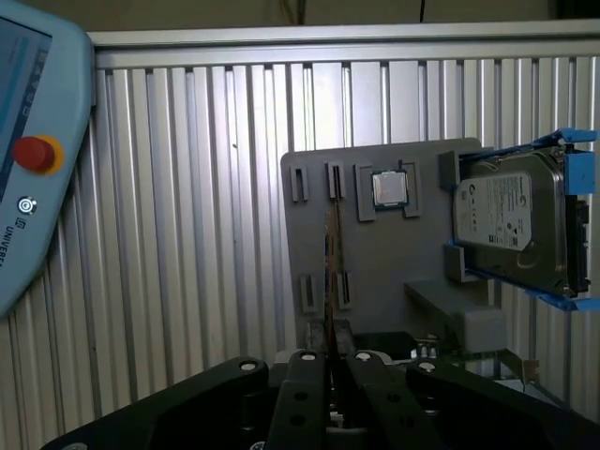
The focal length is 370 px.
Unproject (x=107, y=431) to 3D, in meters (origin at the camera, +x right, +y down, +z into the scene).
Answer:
(-0.040, 0.042, 0.075)

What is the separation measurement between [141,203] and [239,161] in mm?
110

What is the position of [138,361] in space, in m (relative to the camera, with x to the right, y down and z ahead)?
(-0.172, 0.140, 0.389)

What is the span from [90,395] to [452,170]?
437 millimetres

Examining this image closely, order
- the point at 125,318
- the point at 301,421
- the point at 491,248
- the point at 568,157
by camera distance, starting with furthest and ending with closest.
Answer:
the point at 125,318 → the point at 491,248 → the point at 568,157 → the point at 301,421

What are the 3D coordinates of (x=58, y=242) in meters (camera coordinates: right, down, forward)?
(-0.249, 0.013, 0.377)

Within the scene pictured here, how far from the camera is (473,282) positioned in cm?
38.6

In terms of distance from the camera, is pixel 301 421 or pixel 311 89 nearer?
pixel 301 421

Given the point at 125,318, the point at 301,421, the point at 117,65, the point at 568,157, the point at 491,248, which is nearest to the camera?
the point at 301,421

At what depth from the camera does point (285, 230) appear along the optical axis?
0.382m

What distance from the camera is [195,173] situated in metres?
0.375

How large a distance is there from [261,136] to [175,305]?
0.196m

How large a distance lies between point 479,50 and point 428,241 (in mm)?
200

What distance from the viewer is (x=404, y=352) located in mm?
317

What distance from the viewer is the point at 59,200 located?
0.347 metres

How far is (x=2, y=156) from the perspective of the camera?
0.339 metres

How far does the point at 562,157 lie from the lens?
0.759ft

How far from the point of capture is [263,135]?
0.374 meters

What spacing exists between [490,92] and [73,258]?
1.514ft

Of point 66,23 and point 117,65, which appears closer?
point 66,23

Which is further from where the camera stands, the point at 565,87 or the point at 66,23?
the point at 565,87

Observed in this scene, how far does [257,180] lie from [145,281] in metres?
0.157

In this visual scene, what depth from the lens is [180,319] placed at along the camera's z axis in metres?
0.388
